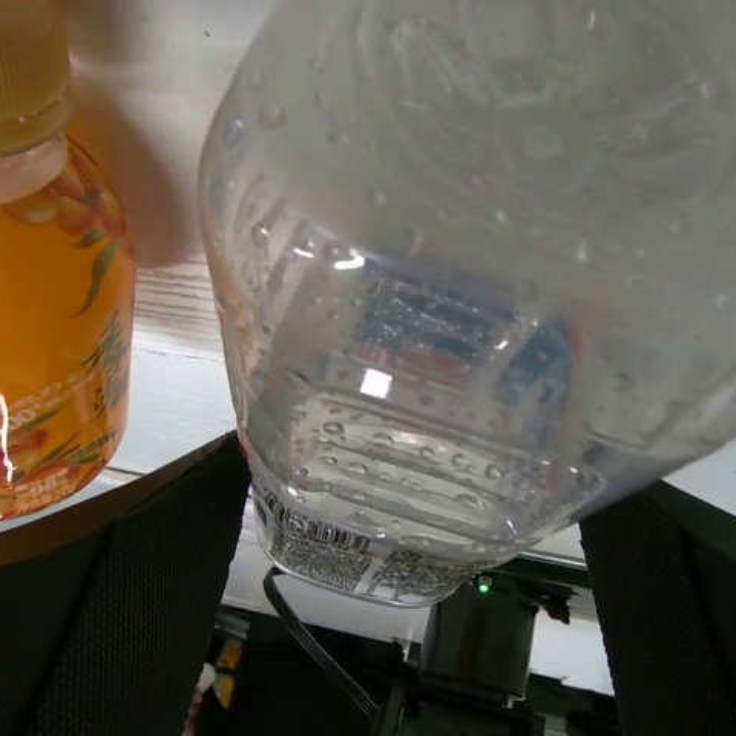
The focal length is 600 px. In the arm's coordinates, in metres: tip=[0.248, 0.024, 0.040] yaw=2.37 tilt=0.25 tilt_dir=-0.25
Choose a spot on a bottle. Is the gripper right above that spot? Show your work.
Bottle: pixel (519, 236)
Spot straight below the gripper: (410, 443)
Gap right in the image ≈ 0.017 m
Gap up in the image ≈ 0.060 m
Image right, in the arm's axes = (cos(yaw), sin(yaw)) = (cos(2.37), sin(2.37)) = (-0.717, 0.697)
Image up, in the arm's axes = (-sin(yaw), cos(yaw)) = (-0.697, -0.717)
Move = gap right * image right + gap up * image up = 0.017 * (-0.717, 0.697) + 0.060 * (-0.697, -0.717) = (-0.054, -0.031) m
New position = tip + move = (0.248, 0.024) + (-0.054, -0.031) = (0.194, -0.007) m
Length of the move = sqrt((-0.054)^2 + (-0.031)^2) = 0.062 m
Lined up (within 0.02 m)? 0.062 >= 0.02, so no
